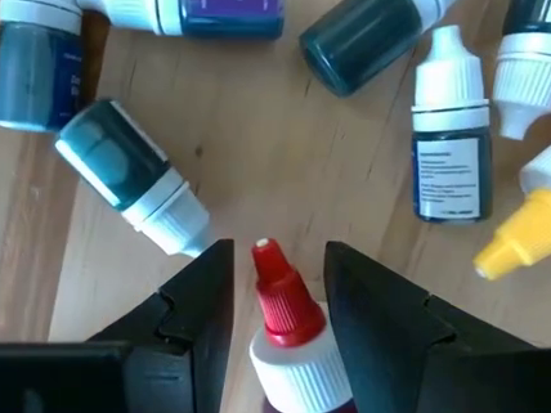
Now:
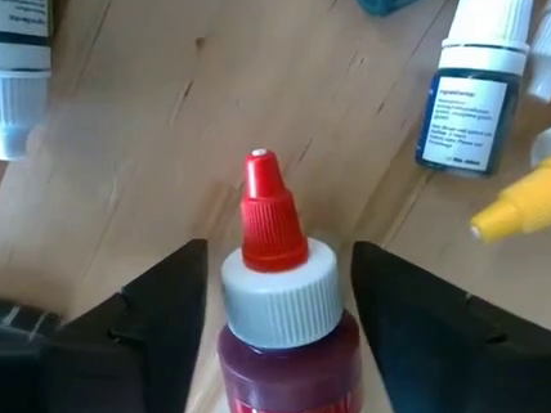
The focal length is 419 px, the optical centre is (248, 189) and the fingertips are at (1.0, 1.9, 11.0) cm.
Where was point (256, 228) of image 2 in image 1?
[272, 309]
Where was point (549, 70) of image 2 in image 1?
[513, 113]
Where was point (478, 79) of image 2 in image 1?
[450, 139]
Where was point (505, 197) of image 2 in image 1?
[499, 237]
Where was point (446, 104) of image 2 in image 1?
[428, 165]
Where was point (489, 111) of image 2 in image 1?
[468, 165]
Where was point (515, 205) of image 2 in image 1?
[510, 243]
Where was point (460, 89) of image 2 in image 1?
[437, 150]
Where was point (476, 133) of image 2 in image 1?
[462, 186]
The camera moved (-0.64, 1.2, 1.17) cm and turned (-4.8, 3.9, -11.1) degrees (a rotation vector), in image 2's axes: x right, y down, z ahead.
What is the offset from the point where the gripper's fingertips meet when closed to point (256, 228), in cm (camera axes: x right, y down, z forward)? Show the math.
Same point in image 1: (272, 309)
Lens distortion: small
Without the rotation = (272, 309) rotated by (4.8, -3.9, 11.1) degrees = (224, 272)
Parallax in y = 272 - 228 = 44 px
Pixels from centre = 272 - 189 = 83 px
Depth = (focal length · move down - pixels from centre · move ahead) / parallax = (419 · 1.2 - 83 · 1.17) / 44 = (502.8 - 97.11) / 44 = 405.69 / 44 = 9.2 cm
Right of the camera = (x - centre x) · depth / focal length = (256 - 248) · 9.2 / 419 = 0.2 cm
Down from the camera = (y - centre y) · depth / focal length = (228 - 189) · 9.2 / 419 = 0.9 cm
From the fingertips = (right, down, depth) - fingertips = (0.2, 0.9, 9.2) - (1.0, 1.9, 11.0) = (-0.8, -1.0, -1.8) cm
Between the fingers? maybe
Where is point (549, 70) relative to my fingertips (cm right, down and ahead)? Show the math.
Same point in image 1: (513, 113)
Lens distortion: small
Without the rotation = (513, 113) rotated by (4.8, -3.9, 11.1) degrees = (491, 129)
Parallax in y = 129 - 70 = 59 px
Pixels from centre = 129 - 189 = -60 px
Depth = (focal length · move down - pixels from centre · move ahead) / parallax = (419 · 1.2 - (-60) · 1.17) / 59 = (502.8 - (-70.2)) / 59 = 573 / 59 = 9.7 cm
Right of the camera = (x - centre x) · depth / focal length = (549 - 248) · 9.7 / 419 = 7.0 cm
Down from the camera = (y - centre y) · depth / focal length = (70 - 189) · 9.7 / 419 = -2.8 cm
From the fingertips = (right, down, depth) - fingertips = (7.0, -2.8, 9.7) - (1.0, 1.9, 11.0) = (6.0, -4.7, -1.3) cm
Between the fingers? no
